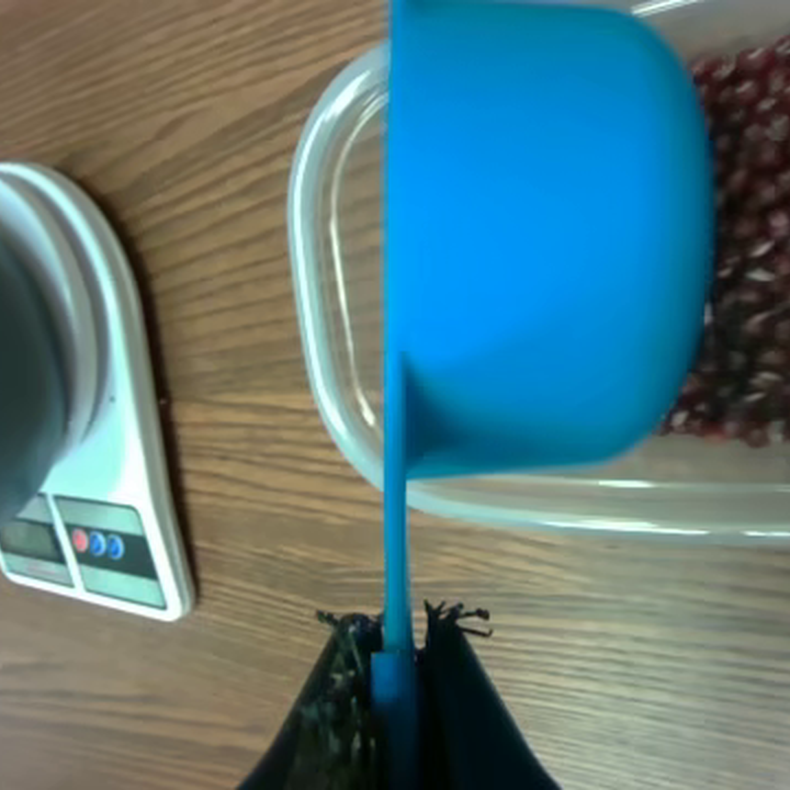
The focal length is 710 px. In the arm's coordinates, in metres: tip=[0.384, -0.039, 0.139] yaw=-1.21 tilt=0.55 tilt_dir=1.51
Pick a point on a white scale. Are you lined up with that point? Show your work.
White scale: pixel (88, 547)
Spot straight below the gripper: (585, 485)
Error right in the image: about -0.265 m
Error up in the image: about -0.099 m
Image right, in the arm's axes = (cos(yaw), sin(yaw)) = (cos(-1.21), sin(-1.21)) = (0.353, -0.936)
Image up, in the arm's axes = (-sin(yaw), cos(yaw)) = (0.936, 0.353)
Move = error right * image right + error up * image up = -0.265 * (0.353, -0.936) + (-0.099) * (0.936, 0.353) = (-0.186, 0.213) m
New position = tip + move = (0.384, -0.039) + (-0.186, 0.213) = (0.198, 0.174) m
Distance to move = sqrt((-0.186)^2 + 0.213^2) = 0.283 m
Lined up (within 0.02 m)? 0.283 >= 0.02, so no
